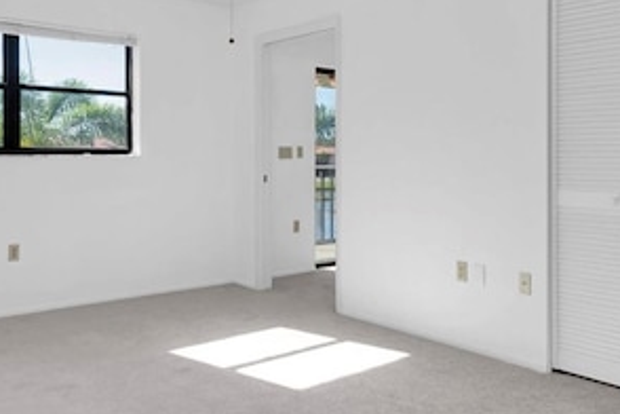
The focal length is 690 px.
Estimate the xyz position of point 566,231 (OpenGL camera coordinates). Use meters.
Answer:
(1.25, -0.11, -3.49)

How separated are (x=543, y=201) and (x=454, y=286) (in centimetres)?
73

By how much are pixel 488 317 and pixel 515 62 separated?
53.2 inches

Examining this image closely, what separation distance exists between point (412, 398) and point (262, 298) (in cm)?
217

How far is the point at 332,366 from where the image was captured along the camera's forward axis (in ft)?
11.7

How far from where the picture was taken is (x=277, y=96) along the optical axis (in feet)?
19.4

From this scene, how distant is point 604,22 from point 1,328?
3.80m

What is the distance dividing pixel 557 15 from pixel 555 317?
58.9 inches

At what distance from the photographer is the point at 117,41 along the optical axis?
4.98 meters

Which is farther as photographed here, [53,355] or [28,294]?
[28,294]

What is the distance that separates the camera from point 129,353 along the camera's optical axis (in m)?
3.74

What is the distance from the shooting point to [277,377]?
11.2 feet

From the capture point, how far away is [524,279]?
3609mm

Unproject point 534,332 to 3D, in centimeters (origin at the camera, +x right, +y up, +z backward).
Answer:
(111, -61, -359)

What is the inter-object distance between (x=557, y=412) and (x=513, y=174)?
1.19m

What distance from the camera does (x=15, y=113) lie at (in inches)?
179

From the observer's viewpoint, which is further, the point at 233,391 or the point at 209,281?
the point at 209,281

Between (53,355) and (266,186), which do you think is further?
(266,186)

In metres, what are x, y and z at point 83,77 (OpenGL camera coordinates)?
(-1.66, 0.95, -4.89)

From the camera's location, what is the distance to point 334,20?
4.60 metres

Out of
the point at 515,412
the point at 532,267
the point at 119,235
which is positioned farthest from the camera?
the point at 119,235

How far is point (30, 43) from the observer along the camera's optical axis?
15.1 ft

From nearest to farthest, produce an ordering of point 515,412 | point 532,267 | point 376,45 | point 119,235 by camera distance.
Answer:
point 515,412 → point 532,267 → point 376,45 → point 119,235
